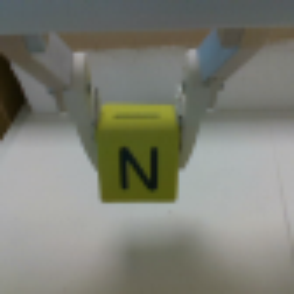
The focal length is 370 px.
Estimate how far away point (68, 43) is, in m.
0.256
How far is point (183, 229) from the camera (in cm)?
22.0
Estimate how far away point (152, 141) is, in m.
0.188
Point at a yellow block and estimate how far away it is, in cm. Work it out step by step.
Pixel: (138, 145)
Endpoints: (99, 154), (176, 154)
Size in pixels = 176 - 99 = 77 px
Real size ≈ 4.0 cm
Distance from the camera = focal length × real size / size in pixels = 370 × 4.0 / 77 = 19.2 cm
